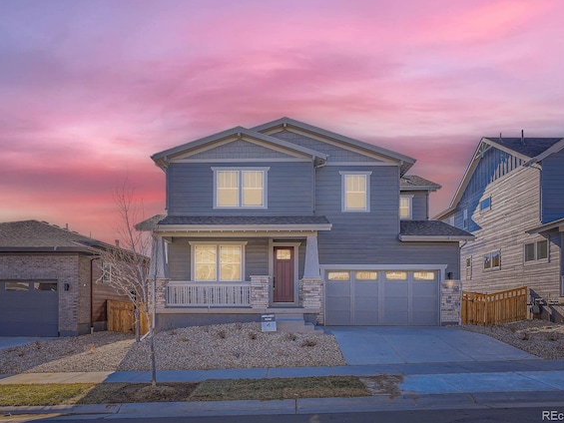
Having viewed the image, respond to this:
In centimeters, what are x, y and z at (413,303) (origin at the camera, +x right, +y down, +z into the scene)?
(516, 362, 2469)

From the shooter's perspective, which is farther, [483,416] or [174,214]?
[174,214]

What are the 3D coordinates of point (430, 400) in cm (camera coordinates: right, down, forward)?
(291, 370, 1231)

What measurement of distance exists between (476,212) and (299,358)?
2254 centimetres

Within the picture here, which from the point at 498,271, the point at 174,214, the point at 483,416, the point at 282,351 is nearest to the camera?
the point at 483,416

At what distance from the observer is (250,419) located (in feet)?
37.1

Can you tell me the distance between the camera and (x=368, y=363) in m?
16.4

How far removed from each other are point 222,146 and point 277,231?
4226mm

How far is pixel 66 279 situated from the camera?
2564 cm

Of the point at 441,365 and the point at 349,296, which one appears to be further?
the point at 349,296

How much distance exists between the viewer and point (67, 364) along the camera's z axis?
680 inches

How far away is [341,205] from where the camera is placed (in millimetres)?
25090

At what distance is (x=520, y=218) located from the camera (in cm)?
2981

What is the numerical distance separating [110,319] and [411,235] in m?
13.6

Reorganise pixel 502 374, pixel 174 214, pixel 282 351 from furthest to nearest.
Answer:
pixel 174 214 > pixel 282 351 > pixel 502 374

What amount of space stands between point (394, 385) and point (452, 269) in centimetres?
1208

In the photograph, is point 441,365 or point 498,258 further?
point 498,258

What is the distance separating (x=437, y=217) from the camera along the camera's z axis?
43.1 metres

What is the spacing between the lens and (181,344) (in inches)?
737

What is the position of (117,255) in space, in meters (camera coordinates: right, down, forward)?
(-5.89, 1.59, 22.65)

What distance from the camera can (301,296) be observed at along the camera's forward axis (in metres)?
22.7

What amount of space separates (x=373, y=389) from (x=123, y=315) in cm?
1701

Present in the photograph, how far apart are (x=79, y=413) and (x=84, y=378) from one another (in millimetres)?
3375
